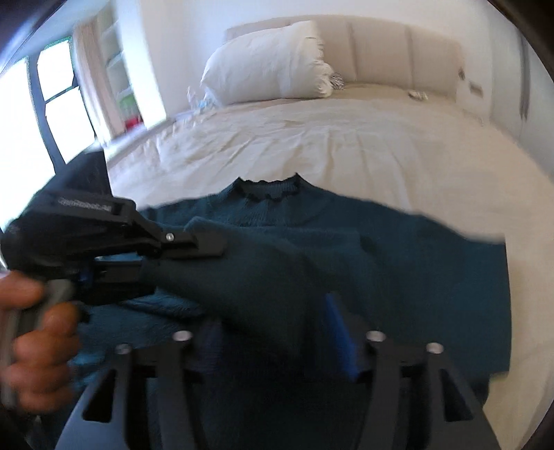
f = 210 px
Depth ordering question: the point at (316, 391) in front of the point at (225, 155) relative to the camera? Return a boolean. true
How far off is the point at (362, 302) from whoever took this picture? 17.4 centimetres
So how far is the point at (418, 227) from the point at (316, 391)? 21.9 centimetres
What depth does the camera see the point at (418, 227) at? 22.6 centimetres
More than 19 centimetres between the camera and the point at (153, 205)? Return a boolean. true
